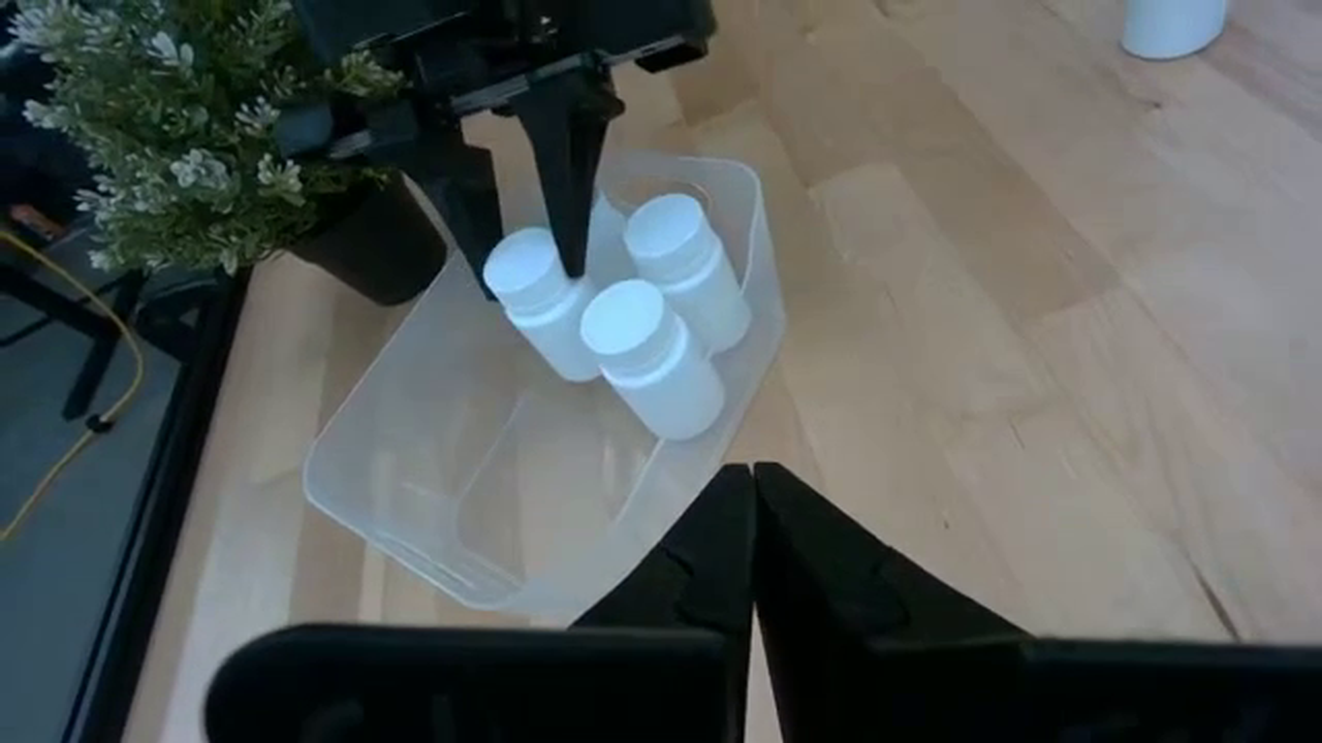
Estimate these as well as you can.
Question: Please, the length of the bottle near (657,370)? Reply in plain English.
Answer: Measured along its longest side, the bottle near (657,370) is about 76mm.

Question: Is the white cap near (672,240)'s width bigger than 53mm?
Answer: No.

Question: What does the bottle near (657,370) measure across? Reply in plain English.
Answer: To fit around the bottle near (657,370), the fingers should spread 38mm.

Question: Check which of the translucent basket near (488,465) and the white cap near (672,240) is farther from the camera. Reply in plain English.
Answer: Ranking the translucent basket near (488,465) and the white cap near (672,240) by depth, the farther comes out as the translucent basket.

